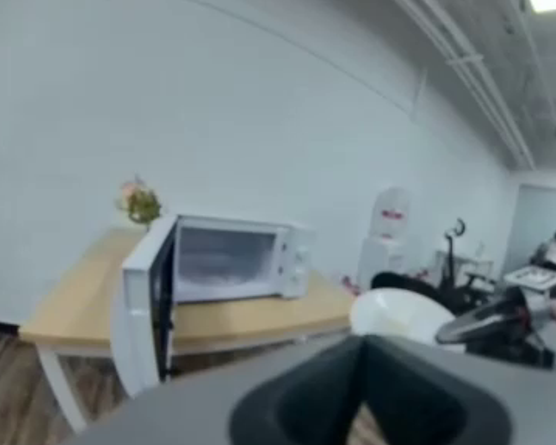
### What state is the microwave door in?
The microwave door is open.

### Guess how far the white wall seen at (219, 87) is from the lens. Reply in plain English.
The range from the camera to the white wall seen at (219, 87) is 4.4 feet.

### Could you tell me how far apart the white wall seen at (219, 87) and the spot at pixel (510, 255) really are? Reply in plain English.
A straight line from the white wall seen at (219, 87) to the spot at pixel (510, 255) would be 17.8 feet long.

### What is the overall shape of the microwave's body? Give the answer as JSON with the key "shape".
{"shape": "rectangular box"}

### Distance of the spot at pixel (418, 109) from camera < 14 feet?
yes

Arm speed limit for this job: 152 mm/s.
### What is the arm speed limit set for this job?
152 mm/s

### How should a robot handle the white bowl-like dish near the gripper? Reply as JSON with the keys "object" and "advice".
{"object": "white dish", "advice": "Grip it gently by the rim and keep it level so nothing spills."}

